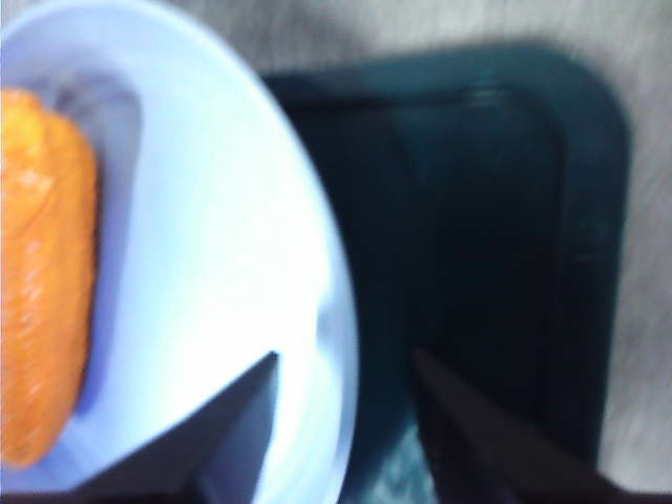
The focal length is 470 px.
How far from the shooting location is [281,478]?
14.6cm

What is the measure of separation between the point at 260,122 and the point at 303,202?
0.027 m

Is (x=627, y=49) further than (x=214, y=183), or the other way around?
(x=214, y=183)

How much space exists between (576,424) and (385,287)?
0.056 metres

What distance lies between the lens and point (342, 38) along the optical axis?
0.439ft

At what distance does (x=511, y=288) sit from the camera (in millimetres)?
115

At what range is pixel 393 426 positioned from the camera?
0.133 metres

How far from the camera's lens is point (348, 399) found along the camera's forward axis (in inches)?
4.36

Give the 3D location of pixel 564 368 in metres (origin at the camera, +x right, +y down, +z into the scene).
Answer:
(0.051, 0.027, 0.110)

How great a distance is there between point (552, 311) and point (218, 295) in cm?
10.0

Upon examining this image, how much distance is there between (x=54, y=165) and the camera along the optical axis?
0.148 m

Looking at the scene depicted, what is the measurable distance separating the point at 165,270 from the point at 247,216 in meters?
0.042

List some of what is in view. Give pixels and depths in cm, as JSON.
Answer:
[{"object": "black tray", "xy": [494, 210], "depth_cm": 11.5}, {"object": "yellow-orange corn", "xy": [42, 273], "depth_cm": 15.4}, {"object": "blue plate", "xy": [211, 242], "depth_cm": 15.5}]

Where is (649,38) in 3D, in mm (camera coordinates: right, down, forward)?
(65, -45, 100)

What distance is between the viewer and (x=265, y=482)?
0.151 metres

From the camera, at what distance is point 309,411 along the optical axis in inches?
5.49

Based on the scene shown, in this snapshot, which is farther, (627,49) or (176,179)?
(176,179)
